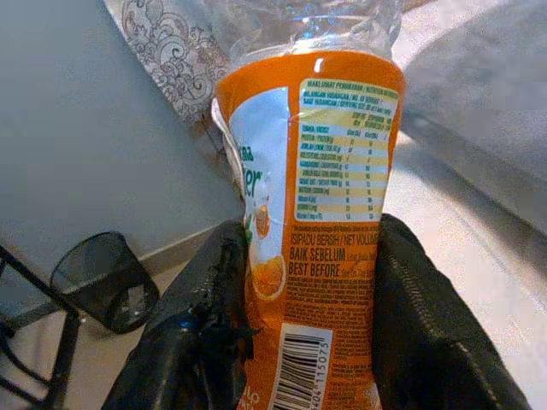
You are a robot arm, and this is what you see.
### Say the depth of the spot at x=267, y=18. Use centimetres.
7.8 cm

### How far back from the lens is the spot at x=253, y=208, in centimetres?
7.4 cm

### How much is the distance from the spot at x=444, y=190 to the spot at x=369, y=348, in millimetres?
296 mm

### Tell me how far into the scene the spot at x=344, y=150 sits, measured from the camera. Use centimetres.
6.8 cm

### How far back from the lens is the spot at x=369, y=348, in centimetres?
7.5 cm

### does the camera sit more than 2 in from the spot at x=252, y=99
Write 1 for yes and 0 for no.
1

